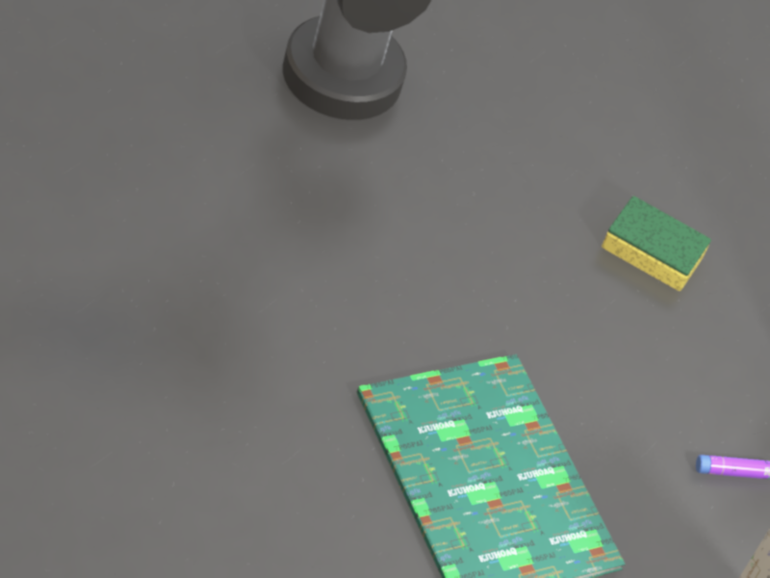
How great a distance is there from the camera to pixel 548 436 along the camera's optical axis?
2.017 m

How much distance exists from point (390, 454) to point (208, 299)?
237 millimetres

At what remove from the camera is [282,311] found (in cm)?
205.9

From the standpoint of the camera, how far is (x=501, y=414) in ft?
6.634

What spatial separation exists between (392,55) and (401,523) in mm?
559

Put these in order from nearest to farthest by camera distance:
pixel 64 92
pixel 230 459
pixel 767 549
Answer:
1. pixel 767 549
2. pixel 230 459
3. pixel 64 92

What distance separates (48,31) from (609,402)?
0.692 m

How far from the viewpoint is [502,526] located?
1942 millimetres

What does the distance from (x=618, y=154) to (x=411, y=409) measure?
44.0cm

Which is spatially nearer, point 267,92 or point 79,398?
point 79,398

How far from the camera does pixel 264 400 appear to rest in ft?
6.523

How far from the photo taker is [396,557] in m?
1.909

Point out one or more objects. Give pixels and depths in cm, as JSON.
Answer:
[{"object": "sponge", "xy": [655, 243], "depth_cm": 217.4}]

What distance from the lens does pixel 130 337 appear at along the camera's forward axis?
2.002m

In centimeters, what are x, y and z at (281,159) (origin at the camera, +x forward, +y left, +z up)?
(218.4, 10.4, 13.0)

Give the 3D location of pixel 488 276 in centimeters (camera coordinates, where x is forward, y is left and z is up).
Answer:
(214.0, -10.2, 1.2)

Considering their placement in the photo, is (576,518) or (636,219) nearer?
(576,518)

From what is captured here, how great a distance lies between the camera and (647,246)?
2.169 metres
